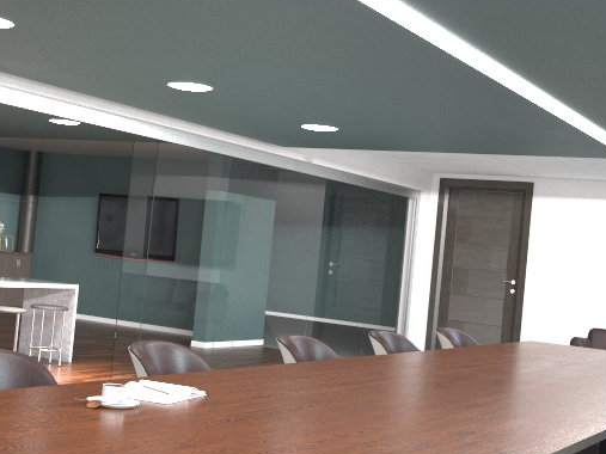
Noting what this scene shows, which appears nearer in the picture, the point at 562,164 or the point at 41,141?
the point at 562,164

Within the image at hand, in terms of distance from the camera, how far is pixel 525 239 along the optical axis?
11.4 metres

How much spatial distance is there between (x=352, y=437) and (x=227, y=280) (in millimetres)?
5686

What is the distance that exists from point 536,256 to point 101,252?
225 inches

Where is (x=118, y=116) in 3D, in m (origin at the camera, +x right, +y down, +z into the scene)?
(-1.23, -0.74, 7.01)

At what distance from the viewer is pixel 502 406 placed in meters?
3.76

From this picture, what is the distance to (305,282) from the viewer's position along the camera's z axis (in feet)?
31.5

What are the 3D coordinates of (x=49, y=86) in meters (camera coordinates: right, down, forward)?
(-1.53, -0.85, 6.29)

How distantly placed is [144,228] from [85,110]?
1065 mm

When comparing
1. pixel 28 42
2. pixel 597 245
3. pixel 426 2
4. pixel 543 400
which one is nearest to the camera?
pixel 426 2

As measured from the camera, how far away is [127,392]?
10.0ft

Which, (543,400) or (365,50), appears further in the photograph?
(365,50)

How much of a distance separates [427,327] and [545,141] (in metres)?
5.16

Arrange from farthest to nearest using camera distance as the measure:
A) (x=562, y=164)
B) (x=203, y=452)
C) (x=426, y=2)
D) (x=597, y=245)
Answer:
(x=597, y=245) > (x=562, y=164) > (x=426, y=2) > (x=203, y=452)

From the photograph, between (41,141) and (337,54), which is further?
(41,141)

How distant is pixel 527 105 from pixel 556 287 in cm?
601

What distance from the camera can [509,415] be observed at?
11.7 feet

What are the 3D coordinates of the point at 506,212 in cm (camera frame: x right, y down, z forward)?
(217, -16, 1156)

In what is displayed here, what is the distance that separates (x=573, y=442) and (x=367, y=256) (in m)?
7.66

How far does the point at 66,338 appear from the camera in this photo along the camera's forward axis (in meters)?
9.38

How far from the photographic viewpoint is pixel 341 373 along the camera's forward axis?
14.1ft

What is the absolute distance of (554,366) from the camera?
5.68m

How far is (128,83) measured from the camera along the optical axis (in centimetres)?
590
